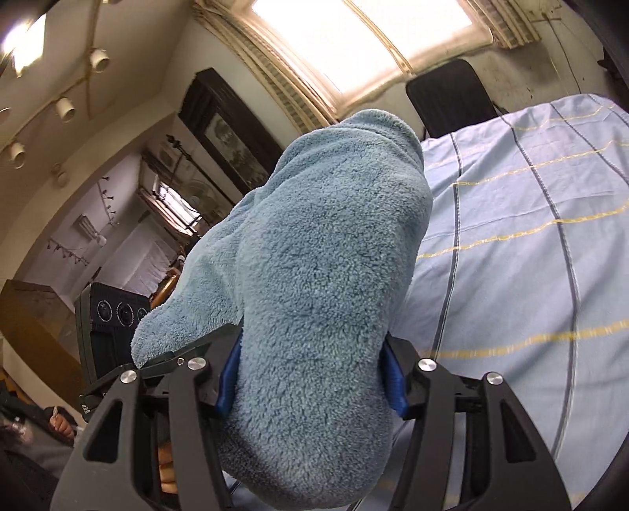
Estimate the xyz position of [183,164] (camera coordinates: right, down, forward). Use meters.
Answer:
(-1.513, -1.102, 2.430)

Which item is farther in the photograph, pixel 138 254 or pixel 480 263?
pixel 138 254

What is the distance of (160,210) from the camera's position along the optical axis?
365.8cm

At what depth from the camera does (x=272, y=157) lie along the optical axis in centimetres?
169.0

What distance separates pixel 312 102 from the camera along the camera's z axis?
1230 mm

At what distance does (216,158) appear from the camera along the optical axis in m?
1.934

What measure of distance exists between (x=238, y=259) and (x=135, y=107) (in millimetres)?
2682

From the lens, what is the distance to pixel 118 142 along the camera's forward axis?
149.5 cm

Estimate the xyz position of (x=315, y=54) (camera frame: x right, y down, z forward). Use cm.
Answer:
(2.6, -128.3, 113.5)

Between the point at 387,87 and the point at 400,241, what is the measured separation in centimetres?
141.7

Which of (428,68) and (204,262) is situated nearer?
(204,262)

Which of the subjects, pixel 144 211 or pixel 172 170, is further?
pixel 144 211

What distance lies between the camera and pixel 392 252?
0.309 ft

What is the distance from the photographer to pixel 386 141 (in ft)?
0.452

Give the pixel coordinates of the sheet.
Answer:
(531, 236)

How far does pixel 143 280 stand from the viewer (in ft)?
12.495

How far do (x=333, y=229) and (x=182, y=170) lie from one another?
310.4cm

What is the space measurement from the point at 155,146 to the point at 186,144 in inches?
35.42
